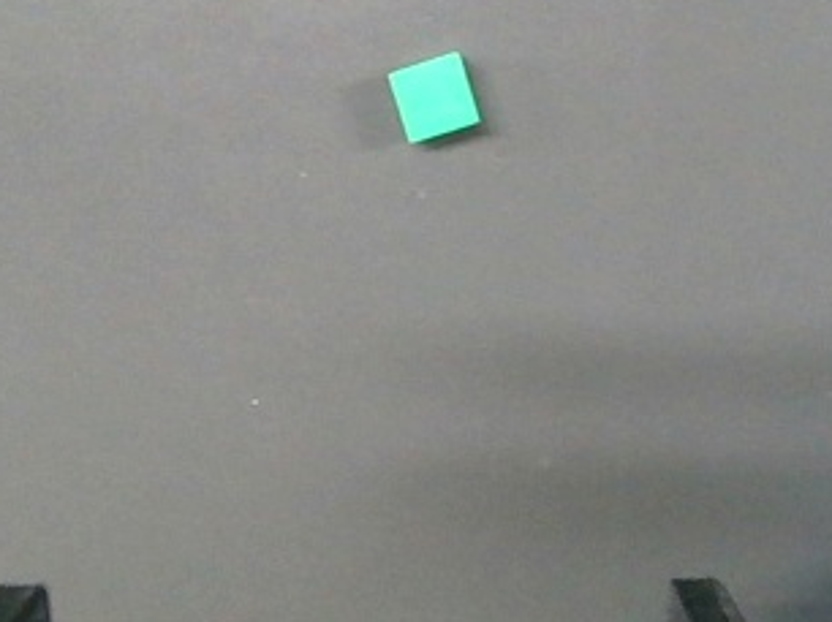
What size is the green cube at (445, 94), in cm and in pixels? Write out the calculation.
Actual span ≈ 3.9 cm
Edges: (397, 110), (473, 86)
Span in pixels = √((473 − 397)² + (110 − 86)²) = 80 px
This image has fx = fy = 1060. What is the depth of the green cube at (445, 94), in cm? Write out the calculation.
Depth = focal length × actual span ÷ span in pixels = 1060 × 3.9 ÷ 80 = 51.7 cm
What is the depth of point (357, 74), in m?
0.54
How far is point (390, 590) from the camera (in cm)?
58.5
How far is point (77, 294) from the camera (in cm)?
56.2
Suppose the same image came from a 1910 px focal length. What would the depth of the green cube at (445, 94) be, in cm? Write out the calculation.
Depth = focal length × actual span ÷ span in pixels = 1910 × 3.9 ÷ 80 = 93.1 cm
